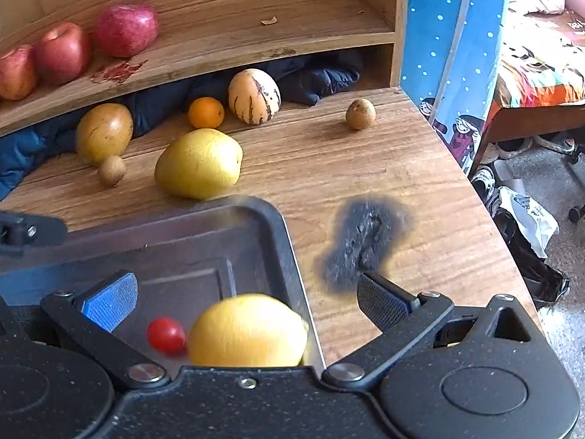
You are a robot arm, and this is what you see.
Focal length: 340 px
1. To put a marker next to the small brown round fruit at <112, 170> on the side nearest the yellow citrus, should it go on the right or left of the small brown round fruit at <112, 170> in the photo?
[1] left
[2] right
2
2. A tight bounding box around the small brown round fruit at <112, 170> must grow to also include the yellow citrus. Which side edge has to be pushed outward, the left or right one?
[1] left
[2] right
2
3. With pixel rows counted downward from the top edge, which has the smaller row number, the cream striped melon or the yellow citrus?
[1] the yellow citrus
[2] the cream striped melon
2
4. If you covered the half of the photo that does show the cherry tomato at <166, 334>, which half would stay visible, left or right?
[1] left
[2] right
2
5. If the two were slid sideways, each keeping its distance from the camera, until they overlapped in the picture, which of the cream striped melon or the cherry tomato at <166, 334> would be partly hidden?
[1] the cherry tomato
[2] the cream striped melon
2
